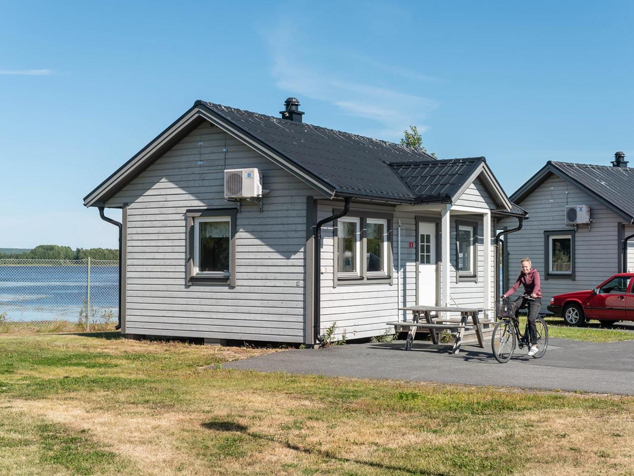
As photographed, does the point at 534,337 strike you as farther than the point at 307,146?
No

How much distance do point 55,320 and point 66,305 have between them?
43.7ft

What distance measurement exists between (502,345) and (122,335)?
8.85 meters

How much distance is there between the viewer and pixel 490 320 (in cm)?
1651

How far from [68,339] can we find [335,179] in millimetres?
7415

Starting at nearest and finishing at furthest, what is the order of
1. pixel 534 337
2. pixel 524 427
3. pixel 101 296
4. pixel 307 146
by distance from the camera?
1. pixel 524 427
2. pixel 534 337
3. pixel 307 146
4. pixel 101 296

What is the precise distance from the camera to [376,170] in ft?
59.5

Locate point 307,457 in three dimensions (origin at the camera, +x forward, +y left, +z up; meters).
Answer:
(7.18, 0.08, -1.93)

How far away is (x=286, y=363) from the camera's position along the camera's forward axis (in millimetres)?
13741

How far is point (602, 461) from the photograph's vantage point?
6.86m

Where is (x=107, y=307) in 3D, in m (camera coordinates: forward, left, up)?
(31.29, 7.97, -2.65)

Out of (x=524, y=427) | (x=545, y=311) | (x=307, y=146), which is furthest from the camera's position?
(x=545, y=311)

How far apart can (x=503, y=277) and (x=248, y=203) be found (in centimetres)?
1344

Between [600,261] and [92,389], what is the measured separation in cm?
1897

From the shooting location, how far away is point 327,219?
15.7 meters

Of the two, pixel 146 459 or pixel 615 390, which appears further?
pixel 615 390

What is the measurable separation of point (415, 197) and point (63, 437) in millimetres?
10668

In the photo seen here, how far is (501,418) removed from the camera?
866cm

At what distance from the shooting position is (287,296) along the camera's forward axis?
16.1 metres

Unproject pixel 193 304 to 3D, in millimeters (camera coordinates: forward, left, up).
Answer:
(17282, 2603, -1407)

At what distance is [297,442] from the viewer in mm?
7702

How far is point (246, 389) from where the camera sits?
35.7 ft
